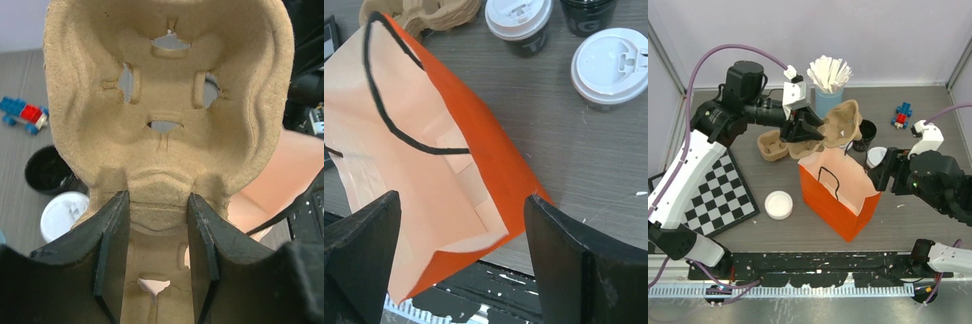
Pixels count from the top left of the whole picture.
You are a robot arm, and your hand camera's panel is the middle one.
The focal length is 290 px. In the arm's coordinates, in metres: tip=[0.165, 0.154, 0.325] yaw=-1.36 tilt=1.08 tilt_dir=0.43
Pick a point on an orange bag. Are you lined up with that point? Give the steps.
Orange bag: at (488, 162)
Where the gripper would land if it went straight down: (492, 203)
Error right in the picture ≈ -0.010 m
Error up in the picture ≈ 0.033 m
Picture right, in the arm's axes = (cos(yaw), sin(yaw)) = (cos(-1.36), sin(-1.36)) = (0.209, -0.978)
Picture up, in the arm's axes = (-sin(yaw), cos(yaw)) = (0.978, 0.209)
Move = error right × picture right + error up × picture up = -0.010 × (0.209, -0.978) + 0.033 × (0.978, 0.209) = (0.030, 0.017) m
Target = tip + move = (0.165, 0.154) + (0.030, 0.017) = (0.195, 0.171) m
Distance to move = √(0.030² + 0.017²) = 0.034 m
Lined up (within 0.02 m)? 0.034 ≥ 0.02, so no
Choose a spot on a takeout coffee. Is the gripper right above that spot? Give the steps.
Takeout coffee: at (612, 64)
Where the gripper would land if it went straight down: (492, 203)
Error right in the picture ≈ 0.095 m
Error up in the picture ≈ 0.160 m
Picture right, in the arm's axes = (cos(yaw), sin(yaw)) = (cos(-1.36), sin(-1.36)) = (0.209, -0.978)
Picture up, in the arm's axes = (-sin(yaw), cos(yaw)) = (0.978, 0.209)
Move = error right × picture right + error up × picture up = 0.095 × (0.209, -0.978) + 0.160 × (0.978, 0.209) = (0.176, -0.059) m
Target = tip + move = (0.165, 0.154) + (0.176, -0.059) = (0.341, 0.095) m
Distance to move = √(0.176² + (-0.059)²) = 0.186 m
Lined up (within 0.02 m)? 0.186 ≥ 0.02, so no
